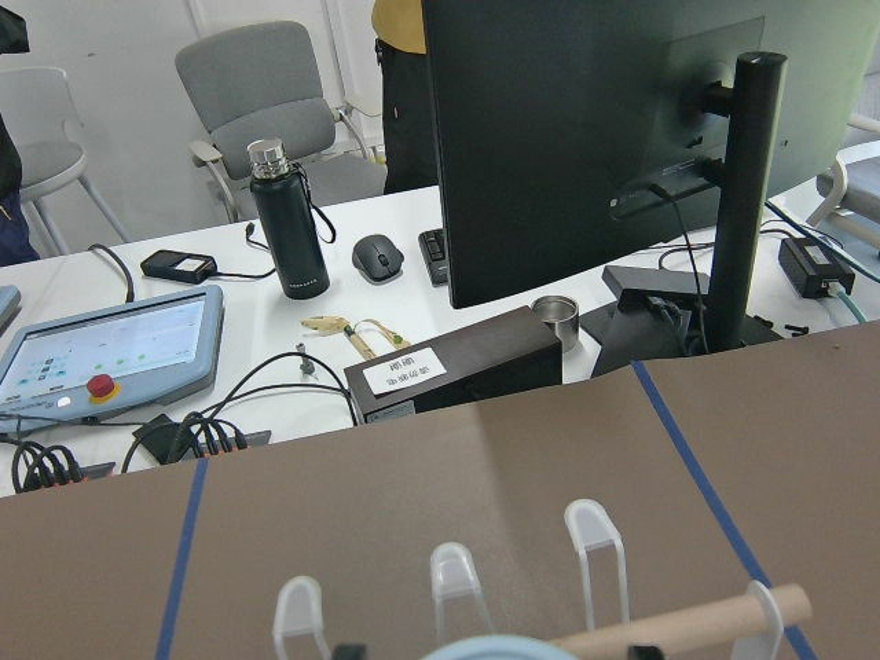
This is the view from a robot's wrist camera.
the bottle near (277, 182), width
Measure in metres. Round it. ~0.07 metres.
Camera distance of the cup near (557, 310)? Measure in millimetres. ~772 millimetres.
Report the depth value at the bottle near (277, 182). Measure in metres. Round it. ~0.84 metres.
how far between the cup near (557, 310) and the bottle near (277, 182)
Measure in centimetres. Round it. ~40 centimetres.
